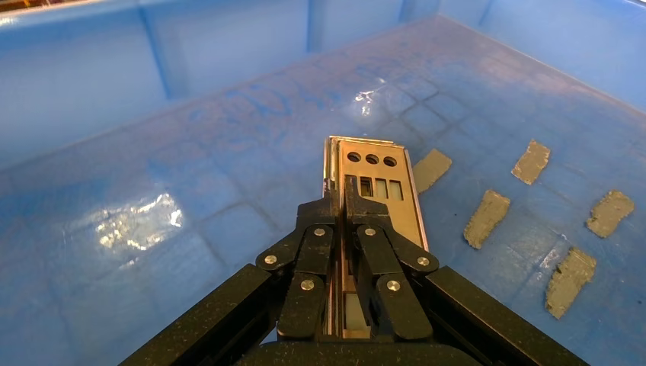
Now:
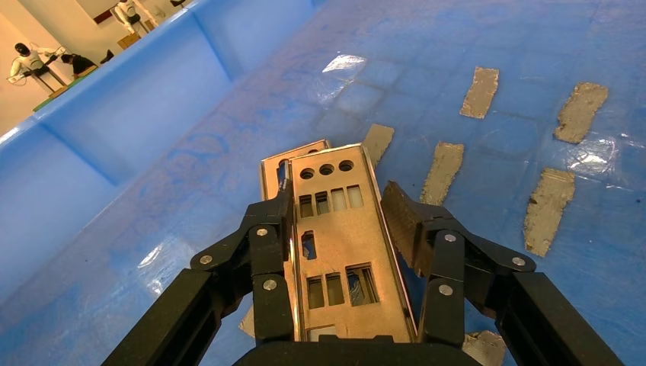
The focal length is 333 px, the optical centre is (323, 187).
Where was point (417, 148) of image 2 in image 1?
[468, 186]
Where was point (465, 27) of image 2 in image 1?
[529, 101]
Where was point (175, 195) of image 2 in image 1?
[228, 133]
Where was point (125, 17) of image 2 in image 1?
out of view
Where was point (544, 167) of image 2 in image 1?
[573, 246]
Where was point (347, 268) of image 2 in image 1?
hidden
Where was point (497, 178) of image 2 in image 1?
[532, 239]
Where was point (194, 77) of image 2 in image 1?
[281, 32]
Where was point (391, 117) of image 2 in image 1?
[450, 149]
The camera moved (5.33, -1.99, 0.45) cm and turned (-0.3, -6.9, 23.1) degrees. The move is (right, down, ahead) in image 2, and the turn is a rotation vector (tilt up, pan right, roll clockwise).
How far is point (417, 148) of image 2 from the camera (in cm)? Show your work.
Same point in image 1: (468, 186)
Lens distortion: small
With the camera's turn undone = (468, 186) rotated by (0.3, 6.9, -23.1) degrees = (504, 116)
Disparity in x = 504 - 417 = 87 px
Pixels from centre = 504 - 323 = 181 px
Depth = (focal length * move right - pixels from centre * move ahead) / disparity = (333 * 5.33 - 181 * 0.45) / 87 = (1774.89 - 81.45) / 87 = 1693.44 / 87 = 19.5 cm
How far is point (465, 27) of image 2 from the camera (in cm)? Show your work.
Same point in image 1: (529, 101)
Lens distortion: small
With the camera's turn undone = (529, 101) rotated by (0.3, 6.9, -23.1) degrees = (532, 4)
Disparity in x = 532 - 465 = 67 px
Pixels from centre = 532 - 323 = 209 px
Depth = (focal length * move right - pixels from centre * move ahead) / disparity = (333 * 5.33 - 209 * 0.45) / 67 = (1774.89 - 94.05) / 67 = 1680.84 / 67 = 25.1 cm
